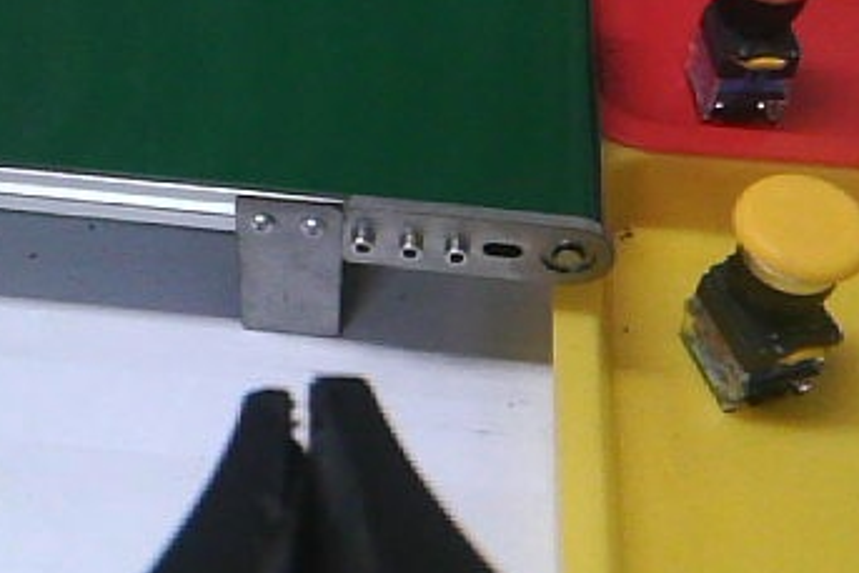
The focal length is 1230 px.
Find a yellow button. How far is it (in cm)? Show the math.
Location: (800, 228)
Endpoints: (775, 176), (830, 286)
Apparent span = √((830 − 775)² + (286 − 176)²) = 123 px
Real span ≈ 3.6 cm
Distance = focal length × real span ÷ apparent span = 1230 × 3.6 ÷ 123 = 36.0 cm
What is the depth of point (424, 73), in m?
0.404
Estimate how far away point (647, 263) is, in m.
0.435
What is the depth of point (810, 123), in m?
0.479
